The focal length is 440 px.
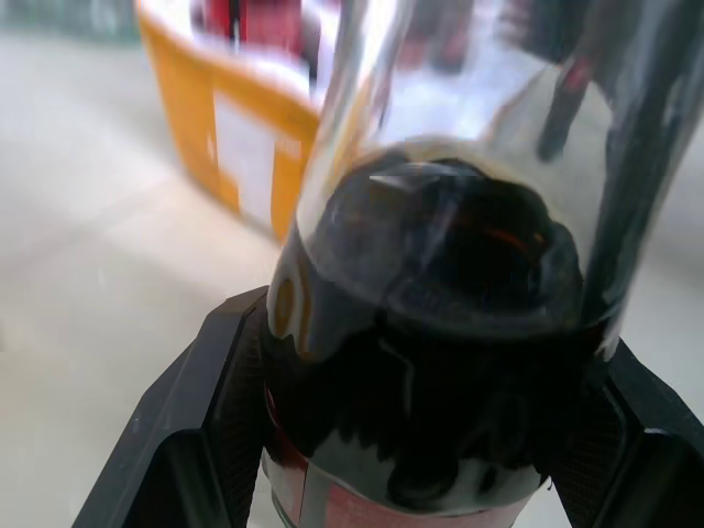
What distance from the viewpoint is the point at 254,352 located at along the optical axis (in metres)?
0.071

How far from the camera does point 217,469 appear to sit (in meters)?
0.060

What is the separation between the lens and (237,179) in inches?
9.13

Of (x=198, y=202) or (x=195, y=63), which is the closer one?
(x=195, y=63)

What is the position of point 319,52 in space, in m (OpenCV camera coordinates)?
(-0.016, -0.112, 0.225)

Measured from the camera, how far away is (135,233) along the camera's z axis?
0.247 m

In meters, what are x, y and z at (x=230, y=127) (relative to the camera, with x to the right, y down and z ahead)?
(-0.057, -0.067, 0.207)

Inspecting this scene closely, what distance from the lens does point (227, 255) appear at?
248mm

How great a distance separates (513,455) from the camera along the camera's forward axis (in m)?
0.062

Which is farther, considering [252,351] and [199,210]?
[199,210]

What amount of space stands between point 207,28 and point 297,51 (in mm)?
44

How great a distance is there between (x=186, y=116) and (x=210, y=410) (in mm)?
205

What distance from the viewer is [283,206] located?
21.9 cm

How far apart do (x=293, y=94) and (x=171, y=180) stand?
0.140 metres

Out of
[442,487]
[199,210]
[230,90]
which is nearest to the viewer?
[442,487]

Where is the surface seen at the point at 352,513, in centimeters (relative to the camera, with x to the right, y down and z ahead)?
(0.0, 3.8, 6.7)

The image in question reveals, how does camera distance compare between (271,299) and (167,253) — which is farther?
(167,253)

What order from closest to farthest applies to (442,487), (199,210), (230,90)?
(442,487) → (230,90) → (199,210)

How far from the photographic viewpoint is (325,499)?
0.068m

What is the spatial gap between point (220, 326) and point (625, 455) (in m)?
0.064

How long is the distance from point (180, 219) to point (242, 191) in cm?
5.0

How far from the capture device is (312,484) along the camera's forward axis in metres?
0.067
